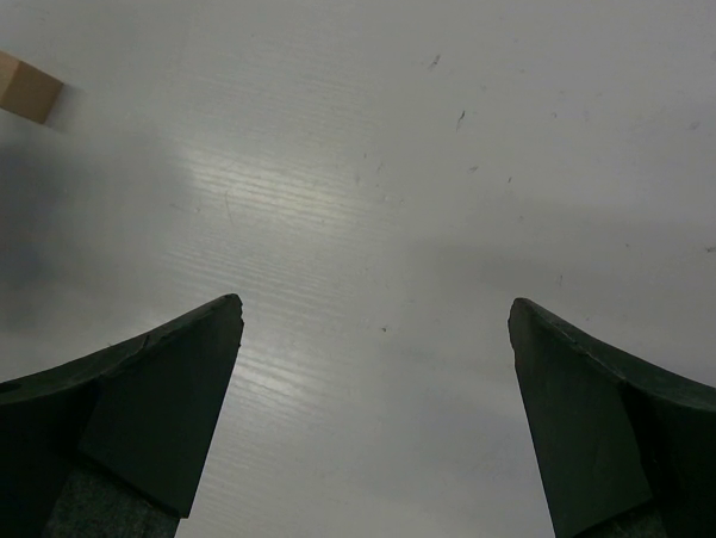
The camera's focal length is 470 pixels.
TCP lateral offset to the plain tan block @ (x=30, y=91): 0.21m left
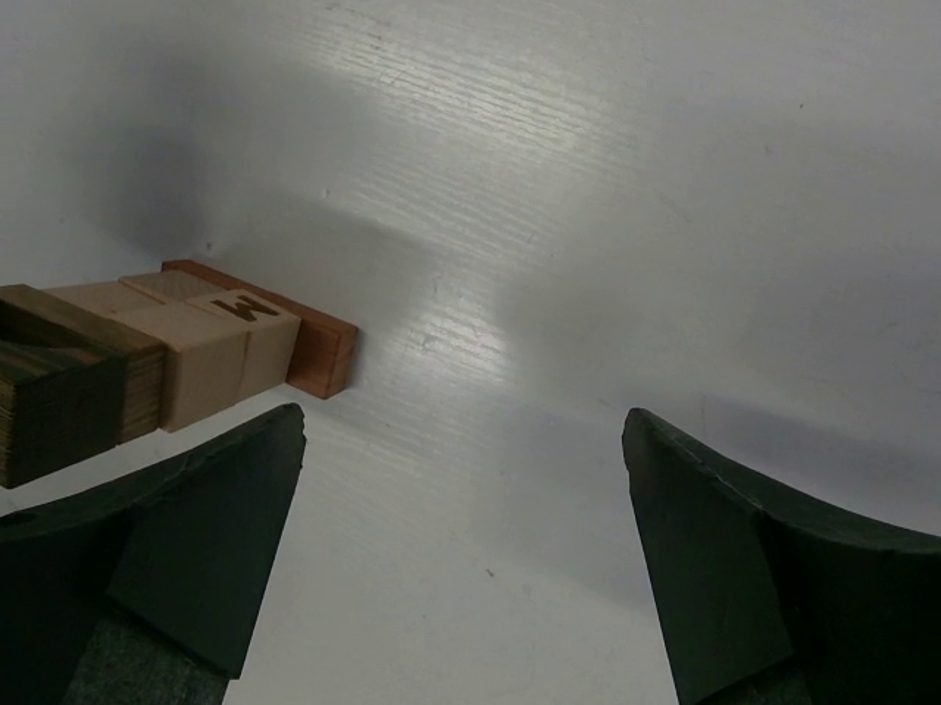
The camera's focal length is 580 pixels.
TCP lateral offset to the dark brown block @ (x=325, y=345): 0.06m left
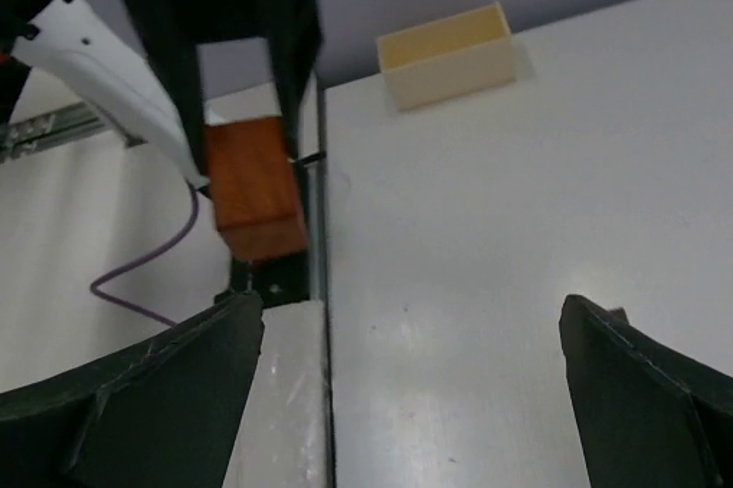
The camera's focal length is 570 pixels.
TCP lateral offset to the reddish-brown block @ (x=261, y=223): 0.06m left
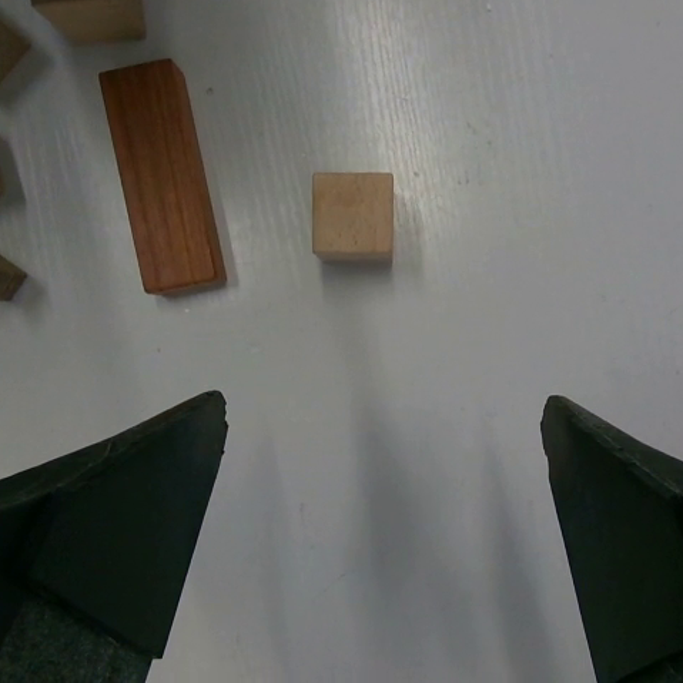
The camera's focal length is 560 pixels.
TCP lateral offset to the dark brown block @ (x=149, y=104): 0.10m left
